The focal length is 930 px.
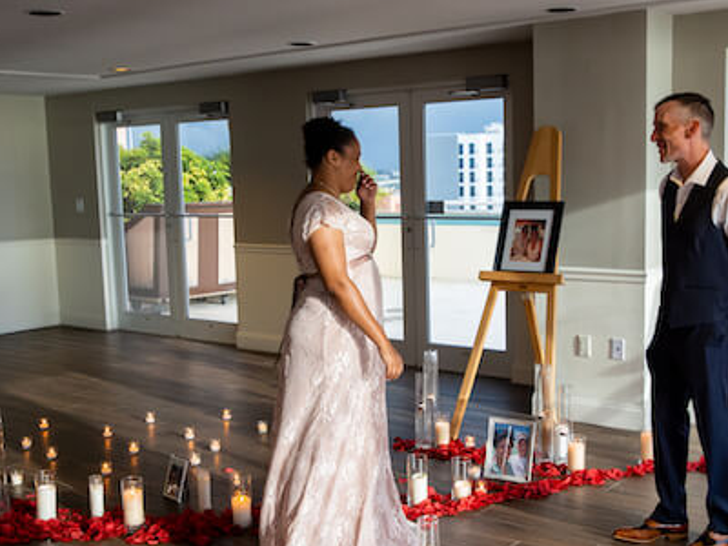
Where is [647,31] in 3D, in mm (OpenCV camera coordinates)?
(1560, -1328, 5118)

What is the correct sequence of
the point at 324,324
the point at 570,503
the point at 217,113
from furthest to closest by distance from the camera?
the point at 217,113 → the point at 570,503 → the point at 324,324

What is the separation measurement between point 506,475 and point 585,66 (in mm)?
2450

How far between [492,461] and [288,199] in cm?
395

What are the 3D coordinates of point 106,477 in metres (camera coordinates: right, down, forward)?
(-1.30, 1.04, 4.73)

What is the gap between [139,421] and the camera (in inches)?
231

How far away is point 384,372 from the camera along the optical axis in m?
3.45

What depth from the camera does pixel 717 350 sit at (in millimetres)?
3314

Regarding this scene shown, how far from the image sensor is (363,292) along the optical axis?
3381mm

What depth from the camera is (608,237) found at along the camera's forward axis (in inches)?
211

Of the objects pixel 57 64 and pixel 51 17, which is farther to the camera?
pixel 57 64

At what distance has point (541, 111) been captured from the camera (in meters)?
5.57

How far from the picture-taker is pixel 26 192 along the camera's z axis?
9.74 metres

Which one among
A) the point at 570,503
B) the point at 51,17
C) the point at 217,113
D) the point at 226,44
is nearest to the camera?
the point at 570,503

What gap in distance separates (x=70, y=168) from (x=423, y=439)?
6058 mm

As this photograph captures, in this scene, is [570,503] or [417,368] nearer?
[570,503]

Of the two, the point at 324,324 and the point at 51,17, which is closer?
the point at 324,324

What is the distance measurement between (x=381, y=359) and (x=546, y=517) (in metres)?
1.18

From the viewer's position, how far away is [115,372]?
7.43 m

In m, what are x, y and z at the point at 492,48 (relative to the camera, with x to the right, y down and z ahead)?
(0.89, -1.56, 6.51)

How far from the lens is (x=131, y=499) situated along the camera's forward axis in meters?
3.96

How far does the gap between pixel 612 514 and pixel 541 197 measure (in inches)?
91.3

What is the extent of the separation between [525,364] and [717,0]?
9.02 feet
